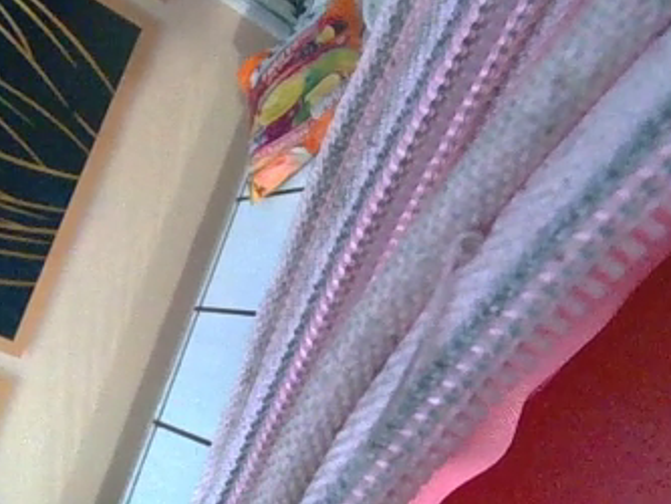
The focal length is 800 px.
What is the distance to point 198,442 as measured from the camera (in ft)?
1.859

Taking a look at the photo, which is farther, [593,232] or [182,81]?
[182,81]

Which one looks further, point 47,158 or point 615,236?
point 47,158

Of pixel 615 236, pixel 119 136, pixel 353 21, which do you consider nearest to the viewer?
pixel 615 236

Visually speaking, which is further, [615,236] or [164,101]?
[164,101]

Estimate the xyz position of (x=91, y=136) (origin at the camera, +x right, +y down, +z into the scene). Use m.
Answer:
(-0.218, -0.104, 0.703)

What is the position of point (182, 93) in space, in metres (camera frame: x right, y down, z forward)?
(-0.145, -0.149, 0.755)

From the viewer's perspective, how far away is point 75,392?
681mm

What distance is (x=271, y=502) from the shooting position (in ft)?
0.247

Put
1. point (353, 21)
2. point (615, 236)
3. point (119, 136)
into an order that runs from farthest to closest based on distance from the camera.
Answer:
point (119, 136)
point (353, 21)
point (615, 236)

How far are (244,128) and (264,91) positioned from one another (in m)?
0.141

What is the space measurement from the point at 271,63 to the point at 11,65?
0.728 feet

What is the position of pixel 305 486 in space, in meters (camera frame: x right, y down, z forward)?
(-0.003, 0.022, 0.074)

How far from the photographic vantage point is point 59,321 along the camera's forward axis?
0.677 m

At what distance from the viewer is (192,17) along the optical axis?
0.764 metres

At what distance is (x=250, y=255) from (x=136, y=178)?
0.168 meters

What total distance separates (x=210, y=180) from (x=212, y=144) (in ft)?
0.115

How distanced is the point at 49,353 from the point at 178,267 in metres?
0.143

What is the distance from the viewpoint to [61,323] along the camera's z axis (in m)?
0.678

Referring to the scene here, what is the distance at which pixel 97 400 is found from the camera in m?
0.692

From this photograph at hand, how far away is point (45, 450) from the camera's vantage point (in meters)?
0.664

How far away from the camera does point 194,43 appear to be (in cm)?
76.4
